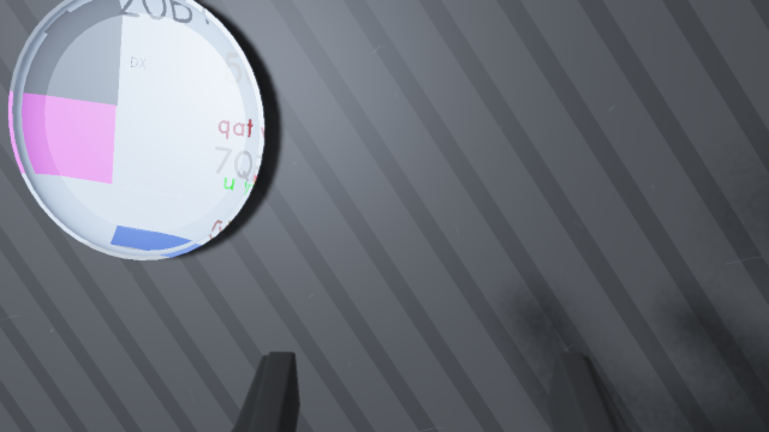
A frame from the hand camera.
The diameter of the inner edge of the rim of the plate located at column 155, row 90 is 5.3 in.
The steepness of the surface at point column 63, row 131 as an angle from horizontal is 0 deg.
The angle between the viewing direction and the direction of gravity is 12 deg.
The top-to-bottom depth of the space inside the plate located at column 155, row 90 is 0.4 in.
